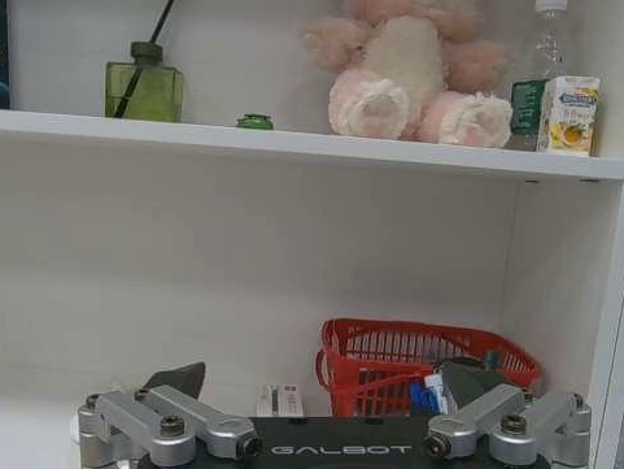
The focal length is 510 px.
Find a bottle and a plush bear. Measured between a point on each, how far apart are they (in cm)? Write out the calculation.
Bottle: at (155, 99), depth ~ 65.1 cm
Plush bear: at (417, 76), depth ~ 55.7 cm
Gap in the image plane ~ 31.4 cm
Depth gap = 65.1 - 55.7 = 9.4 cm
Distance = sqrt(gap in the image plane**2 + depth gap**2) = sqrt(31.4**2 + 9.4**2) = 32.8 cm
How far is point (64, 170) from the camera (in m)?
0.705
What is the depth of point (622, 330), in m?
0.486
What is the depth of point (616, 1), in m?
0.500
